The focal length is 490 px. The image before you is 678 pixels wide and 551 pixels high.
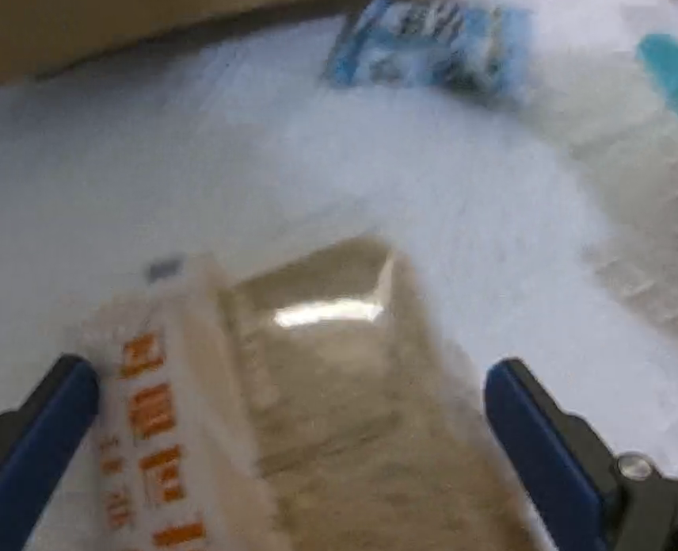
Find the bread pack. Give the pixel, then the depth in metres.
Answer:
(330, 471), 0.117 metres

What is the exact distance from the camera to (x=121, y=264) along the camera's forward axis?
143 millimetres

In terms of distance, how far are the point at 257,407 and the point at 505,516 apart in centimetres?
7.2

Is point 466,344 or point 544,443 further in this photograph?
point 466,344

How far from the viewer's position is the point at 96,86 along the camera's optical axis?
7.34 inches

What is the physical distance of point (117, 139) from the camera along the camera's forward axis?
17.0 centimetres

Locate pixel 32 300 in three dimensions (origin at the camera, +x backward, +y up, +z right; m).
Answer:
(-0.135, -0.010, -0.098)

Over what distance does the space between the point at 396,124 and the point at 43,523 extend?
176 millimetres

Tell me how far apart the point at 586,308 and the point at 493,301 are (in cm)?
3.2

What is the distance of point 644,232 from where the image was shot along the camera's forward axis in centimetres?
15.4

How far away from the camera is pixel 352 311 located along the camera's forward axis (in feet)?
0.454

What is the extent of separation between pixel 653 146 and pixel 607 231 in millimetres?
61

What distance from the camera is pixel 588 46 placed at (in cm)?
20.8

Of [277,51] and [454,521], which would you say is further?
[277,51]

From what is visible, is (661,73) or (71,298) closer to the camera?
(71,298)

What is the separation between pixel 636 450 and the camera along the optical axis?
11.8 centimetres

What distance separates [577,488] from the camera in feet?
0.243

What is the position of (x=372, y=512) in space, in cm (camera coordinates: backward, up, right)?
(-11.2, -5.9, 1.0)
